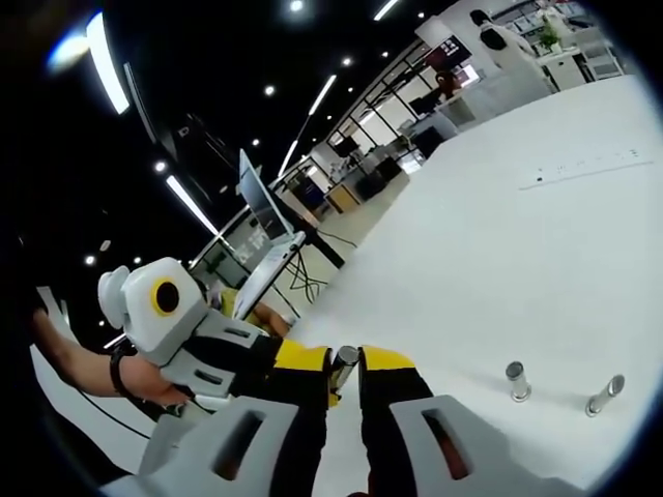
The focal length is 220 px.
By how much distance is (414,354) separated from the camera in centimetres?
22.0

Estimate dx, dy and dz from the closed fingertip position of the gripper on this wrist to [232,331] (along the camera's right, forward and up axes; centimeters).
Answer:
(-9.2, 2.9, -0.2)

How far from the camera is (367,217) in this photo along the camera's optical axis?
3.744 metres

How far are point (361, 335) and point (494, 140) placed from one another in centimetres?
64.1

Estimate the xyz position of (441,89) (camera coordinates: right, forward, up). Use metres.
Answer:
(0.931, 1.447, 1.510)

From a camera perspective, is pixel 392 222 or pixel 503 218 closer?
pixel 503 218

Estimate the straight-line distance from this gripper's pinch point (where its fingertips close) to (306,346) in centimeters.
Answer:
31.8

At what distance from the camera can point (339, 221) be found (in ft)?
16.417

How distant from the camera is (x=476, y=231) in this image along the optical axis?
0.966ft

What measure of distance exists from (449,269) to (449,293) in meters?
0.046

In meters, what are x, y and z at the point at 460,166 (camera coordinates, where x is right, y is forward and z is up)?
(0.342, 0.526, 0.249)

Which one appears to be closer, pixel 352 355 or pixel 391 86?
pixel 352 355

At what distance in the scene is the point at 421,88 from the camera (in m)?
4.195

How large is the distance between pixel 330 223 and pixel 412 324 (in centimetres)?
510.0

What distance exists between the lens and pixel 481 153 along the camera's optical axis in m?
0.476

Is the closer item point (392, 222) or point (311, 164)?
point (392, 222)

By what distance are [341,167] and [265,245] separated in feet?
8.705

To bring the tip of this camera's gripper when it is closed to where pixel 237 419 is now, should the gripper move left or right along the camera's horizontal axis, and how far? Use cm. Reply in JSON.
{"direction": "left", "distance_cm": 3.4}

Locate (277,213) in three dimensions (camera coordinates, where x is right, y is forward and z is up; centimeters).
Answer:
(-13.9, 46.2, 8.6)

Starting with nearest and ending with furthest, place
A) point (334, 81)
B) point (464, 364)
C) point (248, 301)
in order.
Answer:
point (464, 364)
point (248, 301)
point (334, 81)

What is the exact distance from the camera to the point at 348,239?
3.525 meters

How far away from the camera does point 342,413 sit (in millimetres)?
215

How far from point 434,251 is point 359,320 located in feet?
0.560

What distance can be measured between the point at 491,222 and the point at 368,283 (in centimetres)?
25.9

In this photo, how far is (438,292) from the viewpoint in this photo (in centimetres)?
26.9

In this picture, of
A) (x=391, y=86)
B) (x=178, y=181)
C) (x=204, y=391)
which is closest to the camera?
(x=204, y=391)

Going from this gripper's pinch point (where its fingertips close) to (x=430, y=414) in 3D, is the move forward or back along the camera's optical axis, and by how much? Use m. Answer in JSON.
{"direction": "back", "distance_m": 0.074}
